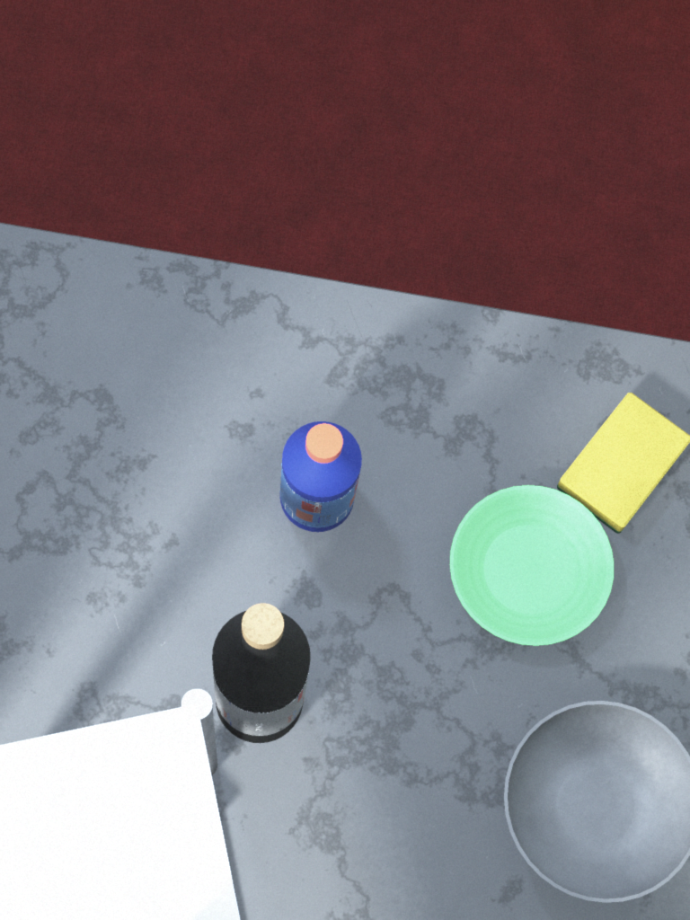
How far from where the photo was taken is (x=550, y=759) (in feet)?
5.283

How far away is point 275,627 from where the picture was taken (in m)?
1.335

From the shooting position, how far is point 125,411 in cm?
169.5

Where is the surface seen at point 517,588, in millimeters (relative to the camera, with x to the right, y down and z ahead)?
(153, 114, 1660)

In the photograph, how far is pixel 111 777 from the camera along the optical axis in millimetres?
1305

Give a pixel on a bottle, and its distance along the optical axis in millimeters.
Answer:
(260, 673), 1401 millimeters

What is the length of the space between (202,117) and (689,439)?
130.2cm

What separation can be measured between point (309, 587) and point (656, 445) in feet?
1.107

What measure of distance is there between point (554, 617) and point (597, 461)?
147mm

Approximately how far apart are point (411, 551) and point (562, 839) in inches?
11.15

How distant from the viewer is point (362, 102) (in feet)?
9.178

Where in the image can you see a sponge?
(623, 462)

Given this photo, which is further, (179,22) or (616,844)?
(179,22)

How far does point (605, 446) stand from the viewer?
1.683 meters

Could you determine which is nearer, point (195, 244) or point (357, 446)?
point (357, 446)

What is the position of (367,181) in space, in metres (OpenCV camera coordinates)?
(0.034, -0.411, 2.759)

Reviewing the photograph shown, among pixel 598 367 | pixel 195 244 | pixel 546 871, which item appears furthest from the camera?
pixel 195 244

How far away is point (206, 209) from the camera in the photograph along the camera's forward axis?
107.55 inches

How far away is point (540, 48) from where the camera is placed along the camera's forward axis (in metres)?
2.841
